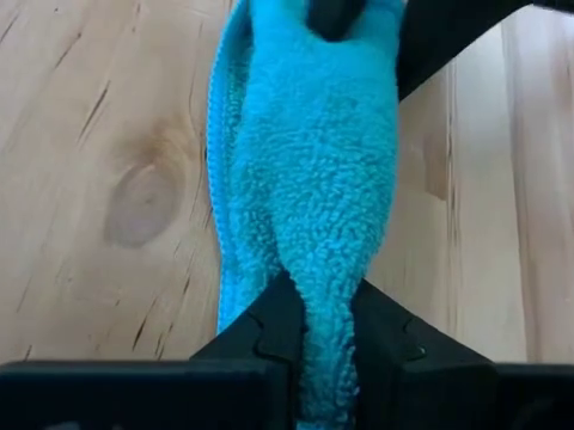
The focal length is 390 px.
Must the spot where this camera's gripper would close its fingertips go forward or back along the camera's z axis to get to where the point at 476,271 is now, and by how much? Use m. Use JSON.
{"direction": "forward", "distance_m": 0.071}

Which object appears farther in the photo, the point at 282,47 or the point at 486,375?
the point at 282,47

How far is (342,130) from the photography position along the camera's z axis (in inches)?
4.19

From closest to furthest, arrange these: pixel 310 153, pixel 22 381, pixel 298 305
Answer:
pixel 22 381
pixel 298 305
pixel 310 153

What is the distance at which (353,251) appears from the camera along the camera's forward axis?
0.09m

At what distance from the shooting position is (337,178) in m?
0.10

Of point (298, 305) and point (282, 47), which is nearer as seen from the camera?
point (298, 305)

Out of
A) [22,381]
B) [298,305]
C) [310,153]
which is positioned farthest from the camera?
[310,153]

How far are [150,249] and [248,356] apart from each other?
3.40 inches

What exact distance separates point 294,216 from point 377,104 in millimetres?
43

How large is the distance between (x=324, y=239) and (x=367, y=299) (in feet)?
0.06

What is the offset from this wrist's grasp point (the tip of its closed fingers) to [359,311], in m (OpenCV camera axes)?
(0.004, 0.000, -0.030)

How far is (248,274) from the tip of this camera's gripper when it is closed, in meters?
0.02

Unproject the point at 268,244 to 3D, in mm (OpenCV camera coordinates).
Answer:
(-5, 8, 101)

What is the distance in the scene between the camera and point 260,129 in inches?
4.34

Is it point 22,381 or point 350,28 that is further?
point 350,28

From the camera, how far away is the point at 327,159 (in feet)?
0.34

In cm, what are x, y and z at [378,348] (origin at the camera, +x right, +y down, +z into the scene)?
(1.6, 2.3, 6.5)

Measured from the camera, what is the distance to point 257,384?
1.37 inches

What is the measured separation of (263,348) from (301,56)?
0.09 metres

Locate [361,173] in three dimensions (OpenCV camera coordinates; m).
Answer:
(0.020, -0.011, 0.102)

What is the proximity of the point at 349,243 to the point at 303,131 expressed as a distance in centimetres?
3.5

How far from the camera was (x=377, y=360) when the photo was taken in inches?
2.59

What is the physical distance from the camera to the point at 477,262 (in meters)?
0.18

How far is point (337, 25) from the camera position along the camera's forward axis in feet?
0.39
